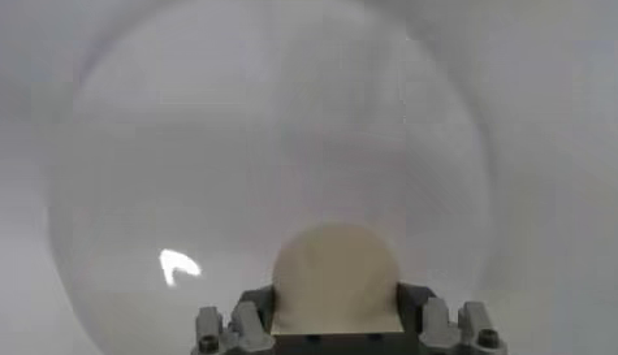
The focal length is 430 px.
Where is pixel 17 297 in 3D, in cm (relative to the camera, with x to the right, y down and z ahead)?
(-21.4, 8.8, 31.6)

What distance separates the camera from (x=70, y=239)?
1.006 ft

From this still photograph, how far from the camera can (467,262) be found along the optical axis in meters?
0.315

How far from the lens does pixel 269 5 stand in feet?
1.017

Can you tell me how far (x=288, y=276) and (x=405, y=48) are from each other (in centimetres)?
19.1

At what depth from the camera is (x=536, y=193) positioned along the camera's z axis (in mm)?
337

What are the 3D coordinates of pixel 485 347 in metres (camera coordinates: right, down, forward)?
(0.063, 0.061, 0.147)

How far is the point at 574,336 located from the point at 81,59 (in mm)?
440

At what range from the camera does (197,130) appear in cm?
31.8

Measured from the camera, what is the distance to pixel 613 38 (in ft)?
1.131

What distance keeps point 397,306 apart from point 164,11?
0.807 ft

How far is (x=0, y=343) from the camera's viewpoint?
31.4cm

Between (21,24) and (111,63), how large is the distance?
84 mm

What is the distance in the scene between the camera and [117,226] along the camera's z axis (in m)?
0.311
